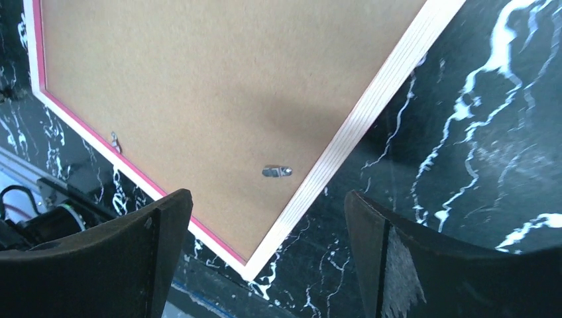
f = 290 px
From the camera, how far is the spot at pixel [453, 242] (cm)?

7.8 cm

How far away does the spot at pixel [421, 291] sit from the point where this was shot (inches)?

2.7 in

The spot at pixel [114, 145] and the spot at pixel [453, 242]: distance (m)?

0.326 m

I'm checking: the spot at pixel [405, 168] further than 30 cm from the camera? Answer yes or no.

no

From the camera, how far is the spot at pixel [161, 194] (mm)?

298 mm

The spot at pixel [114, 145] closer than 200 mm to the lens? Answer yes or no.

no

